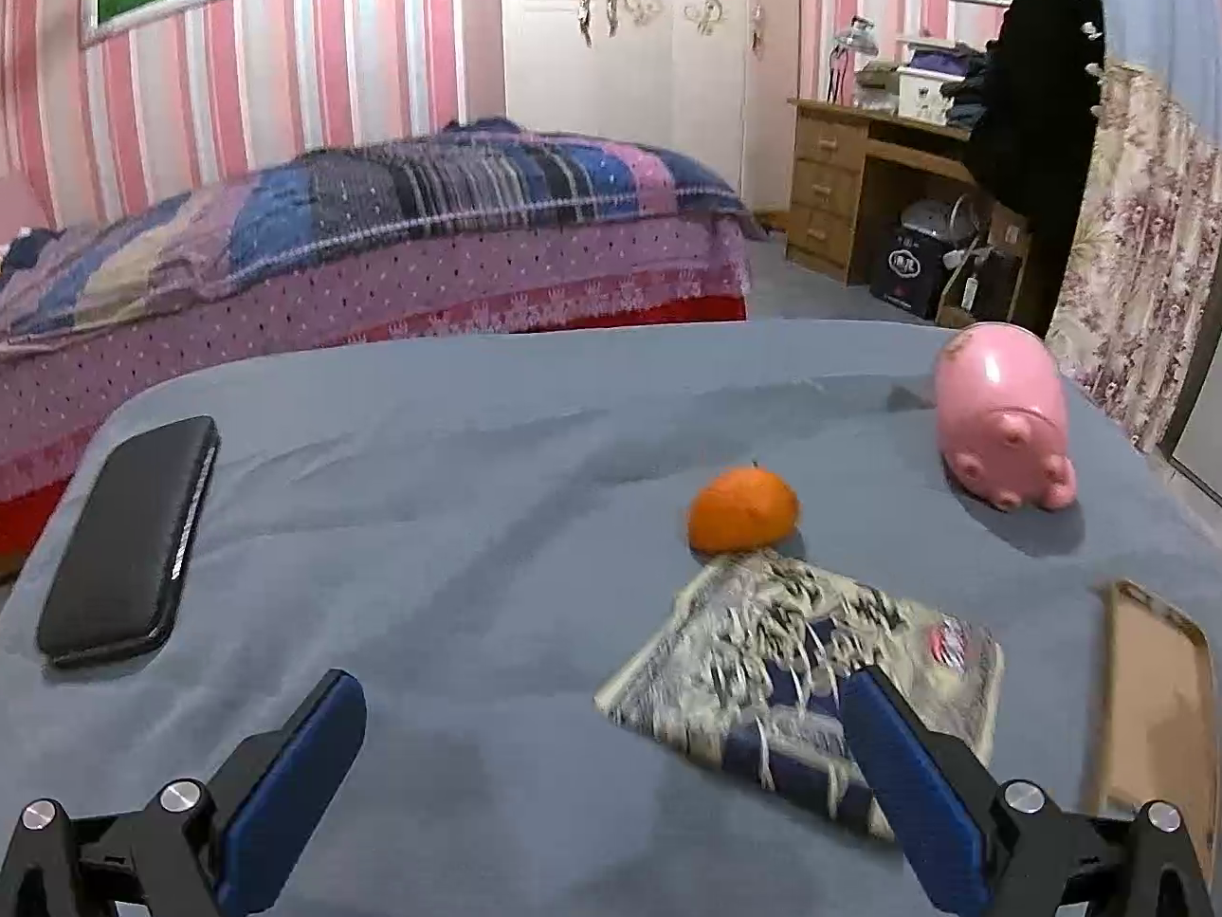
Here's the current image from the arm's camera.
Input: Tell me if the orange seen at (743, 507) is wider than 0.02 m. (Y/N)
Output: Y
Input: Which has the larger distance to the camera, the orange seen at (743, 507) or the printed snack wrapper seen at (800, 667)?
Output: My answer is the orange.
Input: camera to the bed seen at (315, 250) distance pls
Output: Depth: 0.824 m.
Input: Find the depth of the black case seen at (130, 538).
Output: The camera is 0.207 m from the black case seen at (130, 538).
